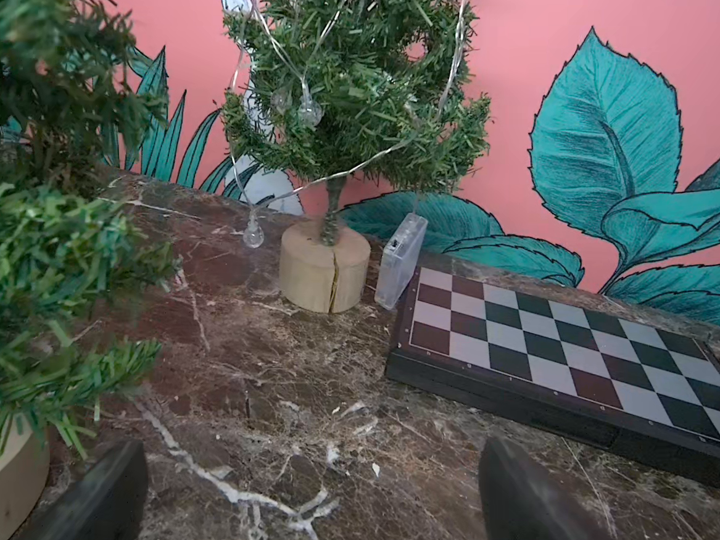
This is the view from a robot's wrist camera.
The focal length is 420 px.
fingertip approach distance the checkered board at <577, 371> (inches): 7.6
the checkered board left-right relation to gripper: right
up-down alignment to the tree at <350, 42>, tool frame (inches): 2.6 up
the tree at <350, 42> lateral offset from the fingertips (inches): 1.2 to the right
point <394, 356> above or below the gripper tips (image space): above
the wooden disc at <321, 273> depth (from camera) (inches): 15.7
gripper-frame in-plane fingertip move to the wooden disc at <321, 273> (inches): 0.5 to the right, then 5.0 down
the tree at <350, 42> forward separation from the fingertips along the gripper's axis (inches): 10.8
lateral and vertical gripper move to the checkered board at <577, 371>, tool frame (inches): 8.6 to the right, then 6.3 down
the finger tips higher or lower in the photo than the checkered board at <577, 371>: lower
